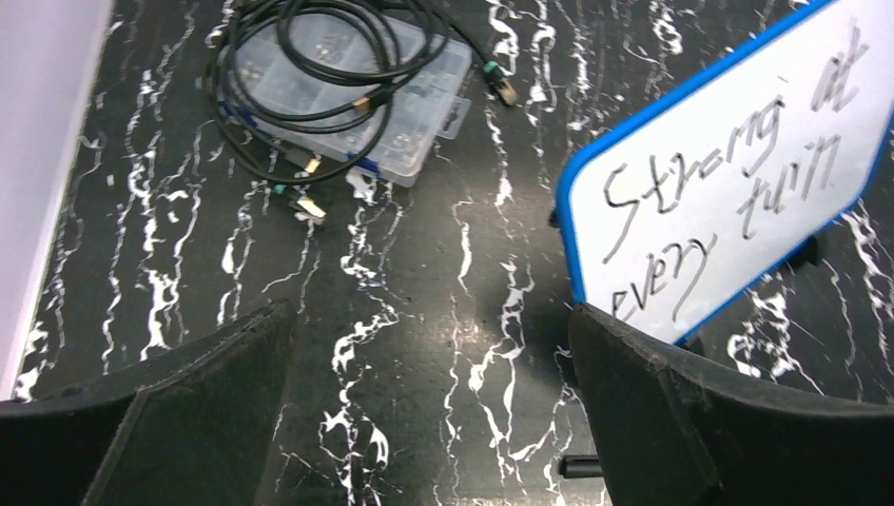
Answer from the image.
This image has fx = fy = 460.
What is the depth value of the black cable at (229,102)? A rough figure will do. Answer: 366 mm.
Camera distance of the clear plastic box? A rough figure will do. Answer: 384 mm.
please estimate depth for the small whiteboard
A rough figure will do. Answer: 249 mm.
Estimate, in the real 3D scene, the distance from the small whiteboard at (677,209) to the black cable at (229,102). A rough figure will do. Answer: 337 mm.
